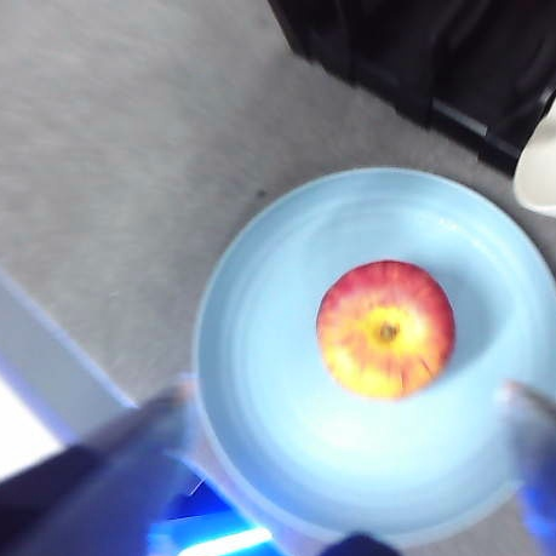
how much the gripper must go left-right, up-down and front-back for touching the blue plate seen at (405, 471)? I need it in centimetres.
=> 2.9 centimetres to the right, 12.5 centimetres down, 12.2 centimetres forward
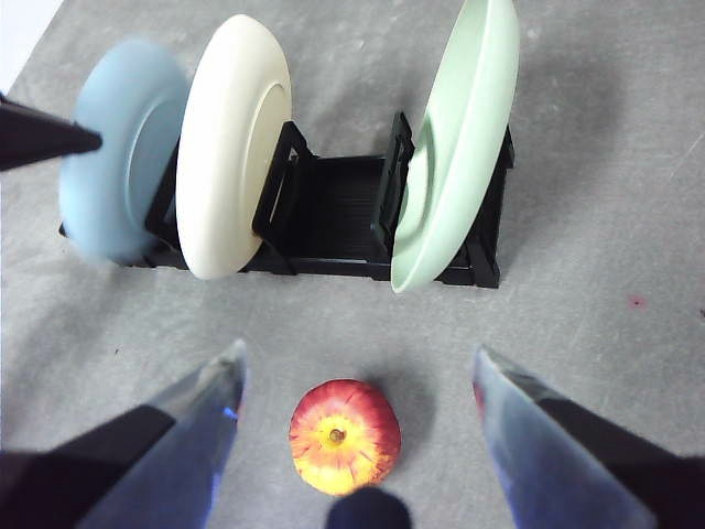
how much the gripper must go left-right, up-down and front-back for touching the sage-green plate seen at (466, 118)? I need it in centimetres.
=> 4.8 centimetres to the right, 5.2 centimetres up, 12.0 centimetres forward
